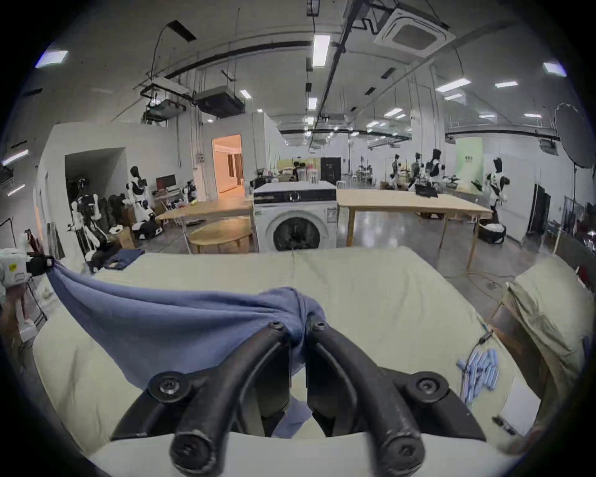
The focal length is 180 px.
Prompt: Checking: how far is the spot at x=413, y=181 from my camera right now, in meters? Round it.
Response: It's about 4.17 meters away.

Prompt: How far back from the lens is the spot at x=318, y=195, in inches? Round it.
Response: Estimated at 46 inches.

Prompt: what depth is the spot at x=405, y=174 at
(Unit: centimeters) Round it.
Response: Roughly 529 centimeters.

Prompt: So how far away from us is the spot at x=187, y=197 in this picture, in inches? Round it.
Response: Looks like 125 inches.

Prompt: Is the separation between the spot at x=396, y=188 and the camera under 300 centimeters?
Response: nope

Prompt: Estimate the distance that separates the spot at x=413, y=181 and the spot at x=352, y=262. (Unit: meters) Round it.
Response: ~4.87 meters

